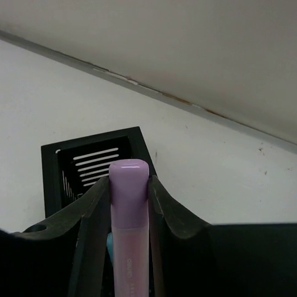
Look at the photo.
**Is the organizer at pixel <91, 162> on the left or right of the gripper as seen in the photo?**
left

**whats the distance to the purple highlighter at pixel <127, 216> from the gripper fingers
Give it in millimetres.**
20

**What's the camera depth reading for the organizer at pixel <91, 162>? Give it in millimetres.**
279

